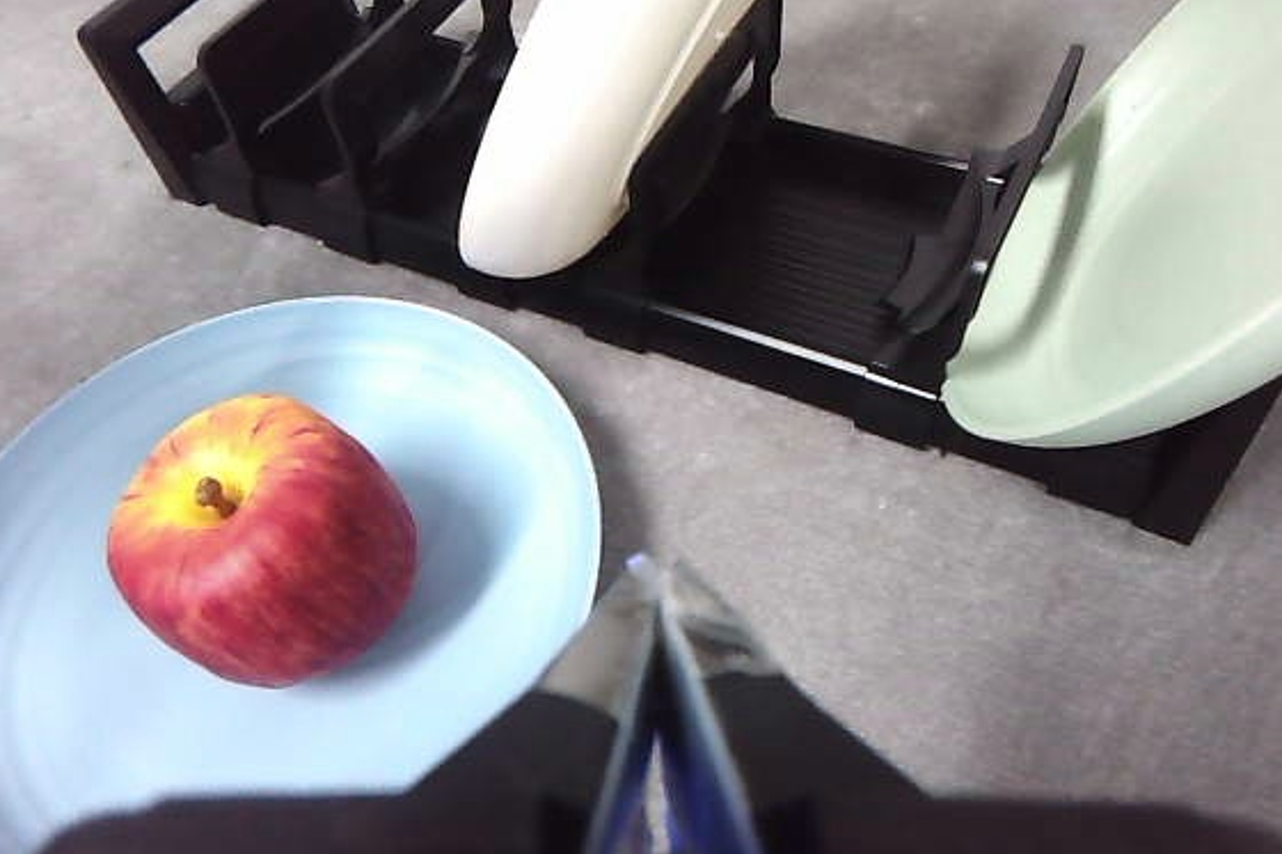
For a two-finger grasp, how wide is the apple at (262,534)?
74mm

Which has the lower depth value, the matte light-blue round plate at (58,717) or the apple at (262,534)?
The apple

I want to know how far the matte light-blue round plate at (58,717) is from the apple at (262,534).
104mm

